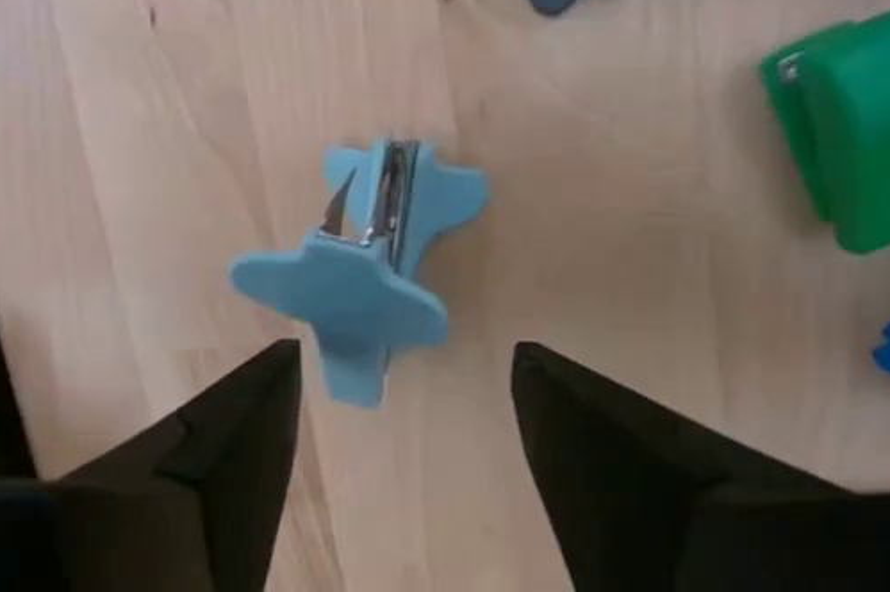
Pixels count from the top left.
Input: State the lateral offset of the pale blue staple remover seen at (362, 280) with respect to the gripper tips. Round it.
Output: 1 cm left
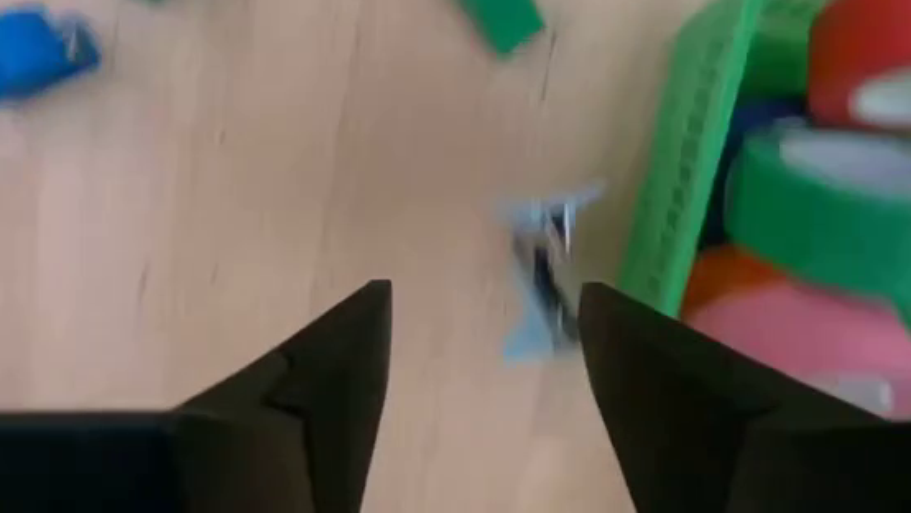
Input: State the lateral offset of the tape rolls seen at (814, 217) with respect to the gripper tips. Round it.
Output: 8 cm right
